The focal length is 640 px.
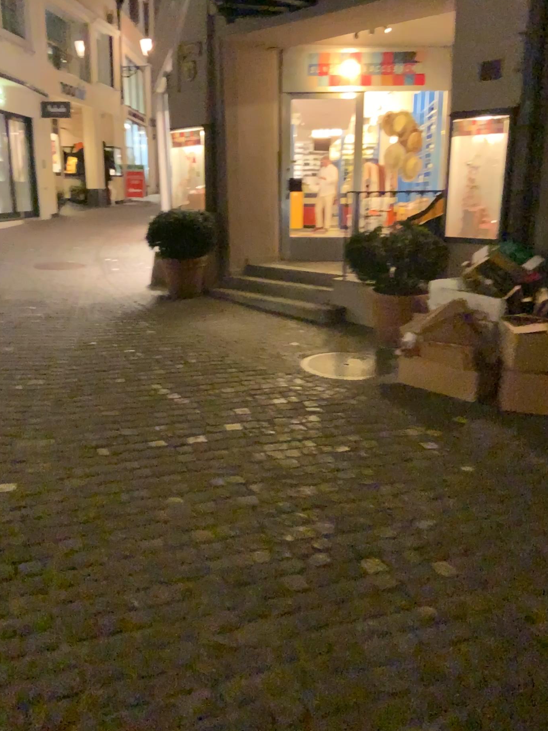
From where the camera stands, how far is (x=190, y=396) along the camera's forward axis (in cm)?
412

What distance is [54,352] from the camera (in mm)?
4979

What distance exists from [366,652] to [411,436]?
1804 millimetres

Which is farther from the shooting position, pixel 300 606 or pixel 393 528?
pixel 393 528

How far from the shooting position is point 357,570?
237cm

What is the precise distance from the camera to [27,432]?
3.49 m

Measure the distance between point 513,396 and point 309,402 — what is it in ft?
4.22

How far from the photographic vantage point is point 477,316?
4.30m

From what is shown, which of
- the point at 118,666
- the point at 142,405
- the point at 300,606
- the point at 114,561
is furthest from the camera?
the point at 142,405

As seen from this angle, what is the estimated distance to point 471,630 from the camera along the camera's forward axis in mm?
2079

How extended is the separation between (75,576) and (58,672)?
46cm

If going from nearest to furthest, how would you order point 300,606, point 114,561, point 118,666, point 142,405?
point 118,666
point 300,606
point 114,561
point 142,405

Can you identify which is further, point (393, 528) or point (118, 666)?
point (393, 528)

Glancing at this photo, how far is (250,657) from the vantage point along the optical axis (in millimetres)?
1923

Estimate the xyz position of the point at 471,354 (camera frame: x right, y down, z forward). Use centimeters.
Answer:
(131, -7, 424)

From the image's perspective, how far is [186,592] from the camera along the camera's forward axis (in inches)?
87.1

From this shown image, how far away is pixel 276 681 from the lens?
183 centimetres

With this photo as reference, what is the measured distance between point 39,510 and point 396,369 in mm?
2689

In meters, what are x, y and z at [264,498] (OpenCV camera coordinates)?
(-0.04, 0.60, 2.88)

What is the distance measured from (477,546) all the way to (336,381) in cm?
209

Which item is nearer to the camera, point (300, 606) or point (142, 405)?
point (300, 606)

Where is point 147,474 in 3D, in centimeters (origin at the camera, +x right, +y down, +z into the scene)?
(-60, 52, 306)

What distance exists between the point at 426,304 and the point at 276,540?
2.83m
